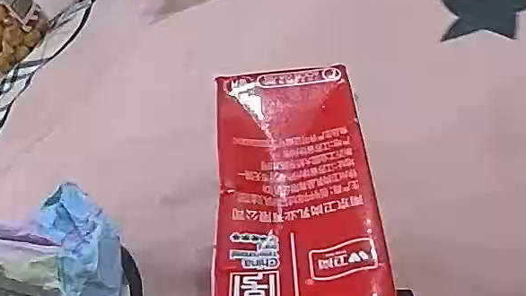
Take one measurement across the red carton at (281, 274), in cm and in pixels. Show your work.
Physical size ≈ 3.1 cm
Edges: (214, 274), (390, 274)
Size in the image = 390 - 214 = 176 px
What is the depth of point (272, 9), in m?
0.286
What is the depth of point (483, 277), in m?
0.138
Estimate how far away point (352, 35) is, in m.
0.238
